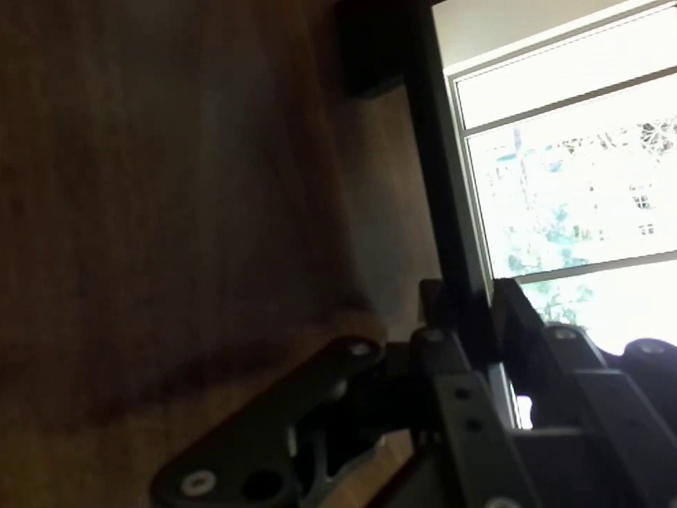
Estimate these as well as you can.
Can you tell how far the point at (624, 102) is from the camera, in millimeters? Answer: 2590 mm.
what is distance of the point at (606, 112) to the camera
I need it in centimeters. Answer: 262.7 cm.
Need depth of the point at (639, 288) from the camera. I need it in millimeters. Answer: 2571 mm.
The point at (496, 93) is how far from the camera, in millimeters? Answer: 2878 mm.
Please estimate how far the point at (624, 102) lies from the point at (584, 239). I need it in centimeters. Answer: 73.3 cm.
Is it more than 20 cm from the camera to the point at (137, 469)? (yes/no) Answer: No.
